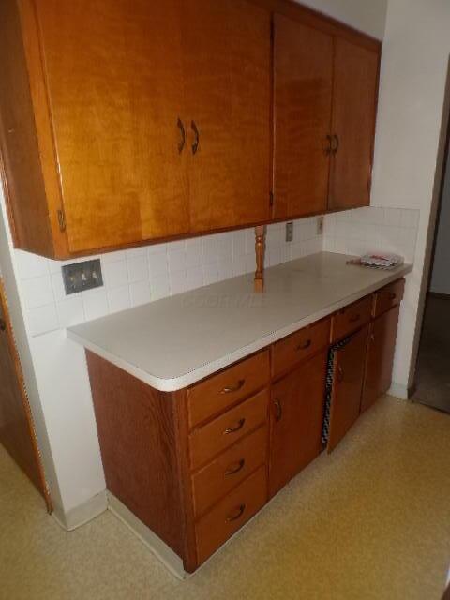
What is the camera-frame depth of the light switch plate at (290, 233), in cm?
247.9
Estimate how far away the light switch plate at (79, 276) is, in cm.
159.4
